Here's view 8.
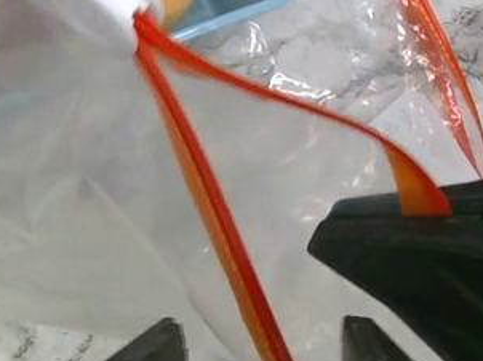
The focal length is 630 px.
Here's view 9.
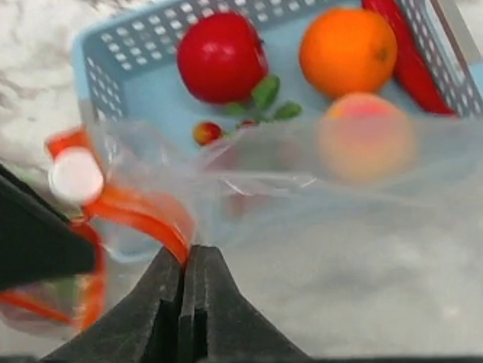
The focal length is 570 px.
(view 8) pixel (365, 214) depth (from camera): 16 cm
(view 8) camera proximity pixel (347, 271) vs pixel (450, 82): Pixel (347, 271)
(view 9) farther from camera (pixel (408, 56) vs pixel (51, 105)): Pixel (51, 105)
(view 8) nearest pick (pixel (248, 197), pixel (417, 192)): Pixel (417, 192)
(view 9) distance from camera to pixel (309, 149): 44 cm
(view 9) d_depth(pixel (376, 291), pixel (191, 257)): 32 cm
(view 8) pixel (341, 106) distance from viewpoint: 46 cm
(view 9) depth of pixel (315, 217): 48 cm
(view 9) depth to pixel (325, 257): 47 cm
